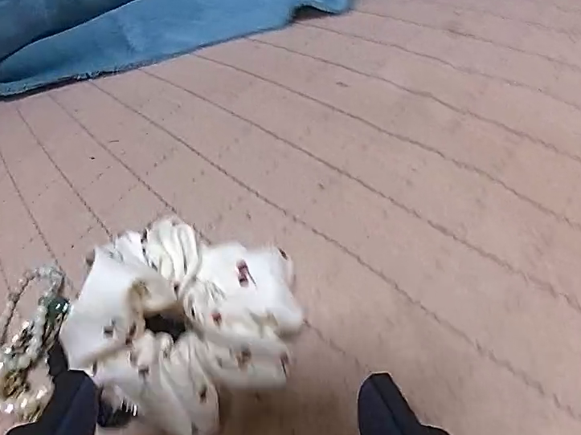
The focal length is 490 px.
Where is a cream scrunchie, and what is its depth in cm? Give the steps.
Position in the image: (232, 292)
Edges: (85, 282), (288, 369)
Apparent span = √((288 - 85)² + (369 - 282)²) = 221 px
True span ≈ 7.5 cm
Distance = focal length · true span / apparent span = 490 · 7.5 / 221 = 16.6 cm
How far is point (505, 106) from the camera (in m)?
0.215
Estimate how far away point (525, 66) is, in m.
0.226
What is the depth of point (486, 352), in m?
0.151
